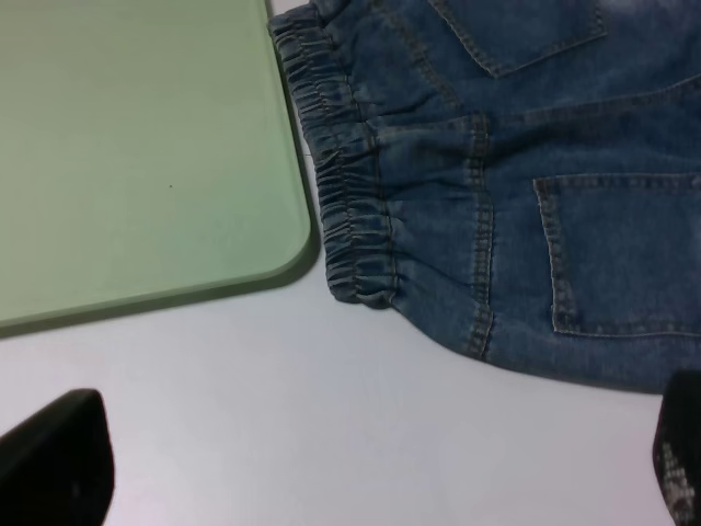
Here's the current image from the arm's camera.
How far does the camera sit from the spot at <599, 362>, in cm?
The camera is 37.0 cm from the spot at <599, 362>.
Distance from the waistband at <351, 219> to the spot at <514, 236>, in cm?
Approximately 10.0 cm.
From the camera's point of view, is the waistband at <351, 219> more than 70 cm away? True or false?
false
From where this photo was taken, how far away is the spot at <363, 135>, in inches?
The camera is 16.8 in from the spot at <363, 135>.
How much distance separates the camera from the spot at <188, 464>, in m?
Roughly 0.345 m.
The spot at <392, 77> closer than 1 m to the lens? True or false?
true
